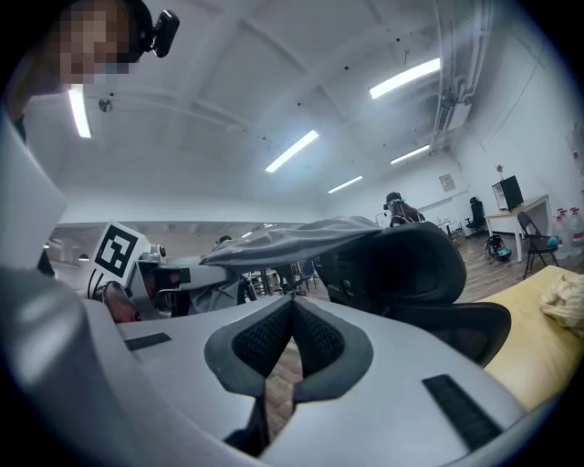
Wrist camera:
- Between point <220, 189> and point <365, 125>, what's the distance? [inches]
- about 170.4 in
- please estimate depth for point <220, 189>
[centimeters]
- about 379.4 cm
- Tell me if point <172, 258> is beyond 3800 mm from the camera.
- yes
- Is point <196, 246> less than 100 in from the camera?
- no
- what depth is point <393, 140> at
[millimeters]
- about 3095 mm
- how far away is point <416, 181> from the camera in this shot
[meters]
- about 3.613 m
